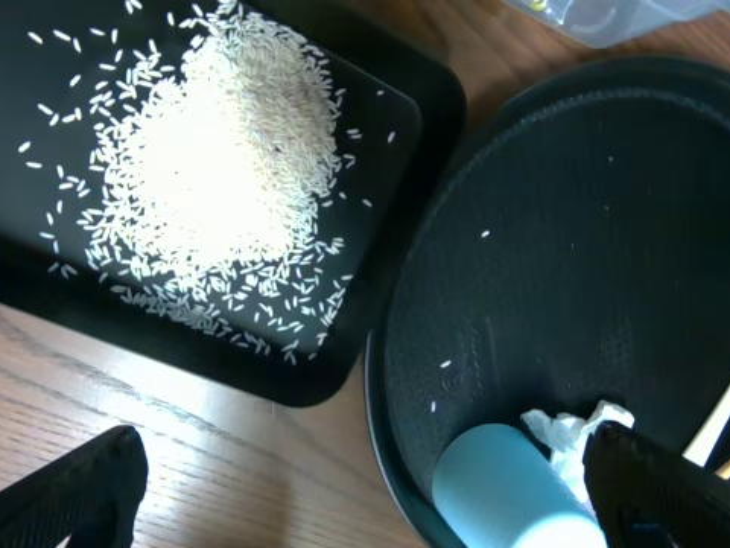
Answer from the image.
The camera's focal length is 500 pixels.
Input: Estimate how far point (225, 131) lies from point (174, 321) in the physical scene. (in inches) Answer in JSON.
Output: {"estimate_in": 4.1}
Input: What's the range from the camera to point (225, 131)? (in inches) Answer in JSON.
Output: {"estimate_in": 10.1}
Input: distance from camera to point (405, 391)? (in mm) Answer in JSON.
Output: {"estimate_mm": 300}
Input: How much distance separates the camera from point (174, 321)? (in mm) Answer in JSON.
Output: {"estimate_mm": 267}
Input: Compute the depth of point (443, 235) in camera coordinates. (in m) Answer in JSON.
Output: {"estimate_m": 0.290}
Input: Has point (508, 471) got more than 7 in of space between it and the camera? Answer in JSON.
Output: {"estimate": true}
